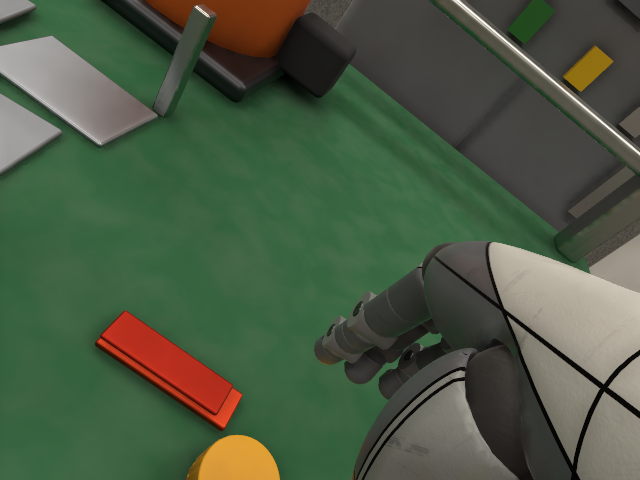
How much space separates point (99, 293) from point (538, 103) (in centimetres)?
105.9

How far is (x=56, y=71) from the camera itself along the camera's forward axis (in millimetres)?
427

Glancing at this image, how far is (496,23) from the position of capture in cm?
100.8

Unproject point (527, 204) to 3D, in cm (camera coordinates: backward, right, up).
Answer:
(-119.6, 54.1, 9.2)

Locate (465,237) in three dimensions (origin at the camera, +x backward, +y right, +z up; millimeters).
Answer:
(-707, 224, 4)

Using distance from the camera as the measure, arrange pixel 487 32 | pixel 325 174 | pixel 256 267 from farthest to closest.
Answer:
1. pixel 487 32
2. pixel 325 174
3. pixel 256 267

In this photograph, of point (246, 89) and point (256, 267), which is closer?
point (256, 267)

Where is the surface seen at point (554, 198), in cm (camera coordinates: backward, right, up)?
(-116.8, 59.7, 10.6)

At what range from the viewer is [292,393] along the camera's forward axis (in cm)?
35.1

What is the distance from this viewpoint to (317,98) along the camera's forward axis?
0.73 m

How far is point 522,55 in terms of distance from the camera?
0.74m

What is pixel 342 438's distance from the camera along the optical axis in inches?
13.79

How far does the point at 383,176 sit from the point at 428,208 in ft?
0.28

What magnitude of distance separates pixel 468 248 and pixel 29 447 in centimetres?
24.9

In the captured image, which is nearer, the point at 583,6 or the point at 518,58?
the point at 518,58

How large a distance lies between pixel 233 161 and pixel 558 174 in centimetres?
93.6

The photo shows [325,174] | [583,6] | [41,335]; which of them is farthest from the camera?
[583,6]

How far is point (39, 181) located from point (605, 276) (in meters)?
3.95

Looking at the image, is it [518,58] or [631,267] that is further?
[631,267]

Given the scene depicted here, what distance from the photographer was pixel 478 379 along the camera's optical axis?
8.2 cm

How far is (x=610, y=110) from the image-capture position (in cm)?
103.1

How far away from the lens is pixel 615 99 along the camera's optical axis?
1.02m

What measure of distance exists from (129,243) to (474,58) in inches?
37.74
